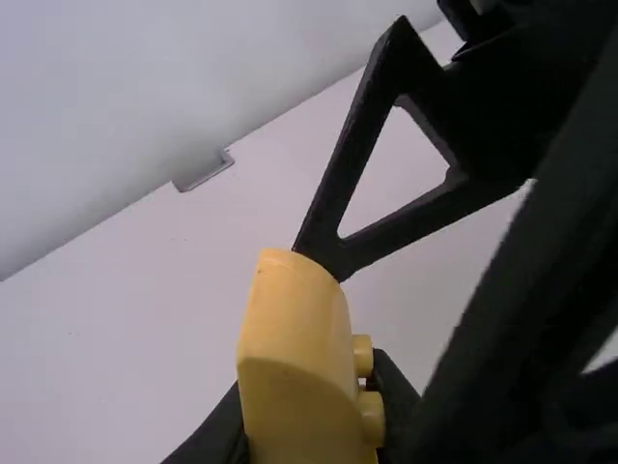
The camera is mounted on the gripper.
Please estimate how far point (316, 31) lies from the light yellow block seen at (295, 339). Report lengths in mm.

roughly 435 mm

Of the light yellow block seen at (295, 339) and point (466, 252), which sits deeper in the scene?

point (466, 252)

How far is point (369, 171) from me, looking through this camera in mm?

roughly 358 mm

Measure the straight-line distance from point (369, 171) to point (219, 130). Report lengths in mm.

roughly 183 mm

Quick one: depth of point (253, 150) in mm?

roughly 408 mm

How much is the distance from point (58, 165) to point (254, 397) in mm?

roughly 379 mm

